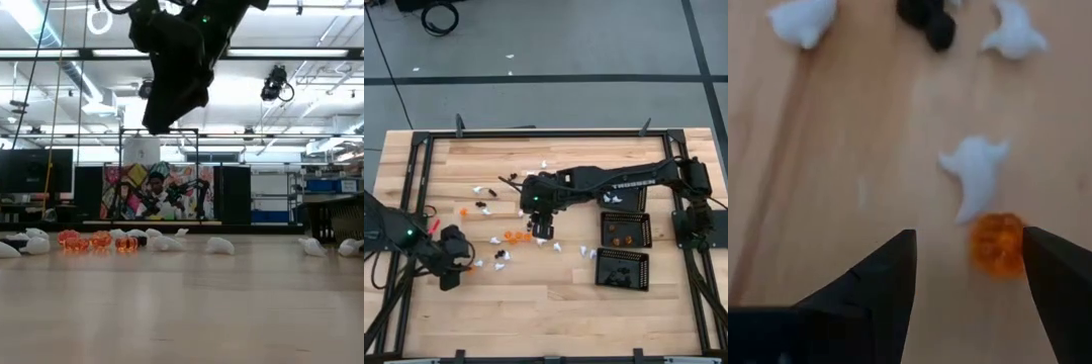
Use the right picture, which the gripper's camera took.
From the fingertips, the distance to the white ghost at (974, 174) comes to 0.027 meters.
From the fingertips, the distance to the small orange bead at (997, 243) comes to 0.011 meters.
